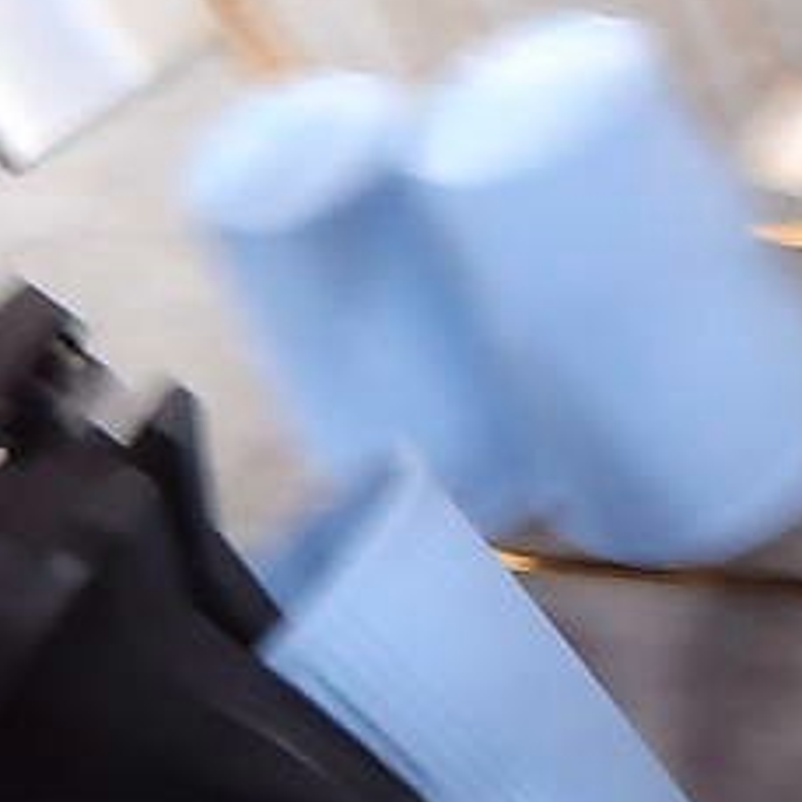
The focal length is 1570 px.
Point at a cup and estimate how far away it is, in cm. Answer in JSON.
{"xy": [691, 397], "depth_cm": 35.3}
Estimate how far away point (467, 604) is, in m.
0.26
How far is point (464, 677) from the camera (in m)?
0.26
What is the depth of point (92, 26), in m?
0.22
